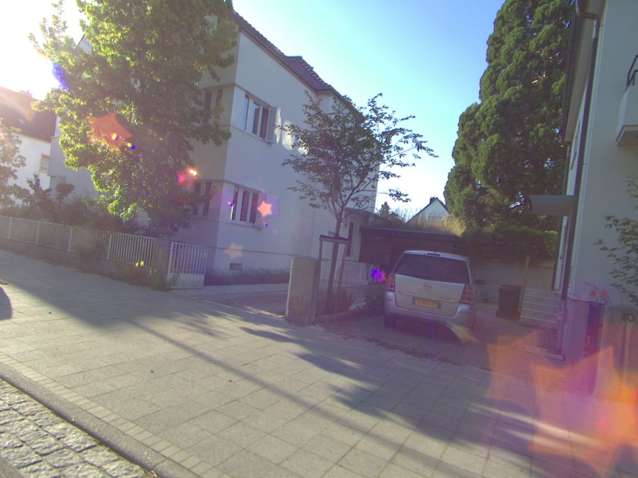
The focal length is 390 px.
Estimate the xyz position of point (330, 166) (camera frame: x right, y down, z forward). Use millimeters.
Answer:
(218, -1427, 8148)

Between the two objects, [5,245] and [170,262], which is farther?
[5,245]

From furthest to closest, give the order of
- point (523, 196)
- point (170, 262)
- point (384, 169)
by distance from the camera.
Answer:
1. point (523, 196)
2. point (170, 262)
3. point (384, 169)

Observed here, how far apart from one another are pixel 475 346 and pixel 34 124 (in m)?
40.2

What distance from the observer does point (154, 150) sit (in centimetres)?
914

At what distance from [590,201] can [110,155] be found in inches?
429

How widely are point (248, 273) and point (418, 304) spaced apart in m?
7.16

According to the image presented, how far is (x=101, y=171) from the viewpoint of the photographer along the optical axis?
9.93 metres

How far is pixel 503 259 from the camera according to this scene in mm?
19059

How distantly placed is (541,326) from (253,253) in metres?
8.92

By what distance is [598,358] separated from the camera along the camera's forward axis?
5298mm

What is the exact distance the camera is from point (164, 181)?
9685 millimetres

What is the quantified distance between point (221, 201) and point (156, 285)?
3.94 m

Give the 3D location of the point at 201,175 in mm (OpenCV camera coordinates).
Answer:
(-3764, -1972, 12513)

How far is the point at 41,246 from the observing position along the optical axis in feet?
39.4

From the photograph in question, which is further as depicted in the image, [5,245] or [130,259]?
[5,245]

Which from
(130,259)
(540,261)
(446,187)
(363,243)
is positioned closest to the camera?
(130,259)

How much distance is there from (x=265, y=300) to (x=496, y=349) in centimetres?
515

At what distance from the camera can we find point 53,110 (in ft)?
33.3

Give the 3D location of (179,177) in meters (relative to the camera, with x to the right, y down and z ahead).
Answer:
(-3.83, -1.63, 10.67)

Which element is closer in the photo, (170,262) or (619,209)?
(619,209)

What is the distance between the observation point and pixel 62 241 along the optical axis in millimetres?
11475

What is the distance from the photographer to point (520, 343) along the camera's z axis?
8229 mm
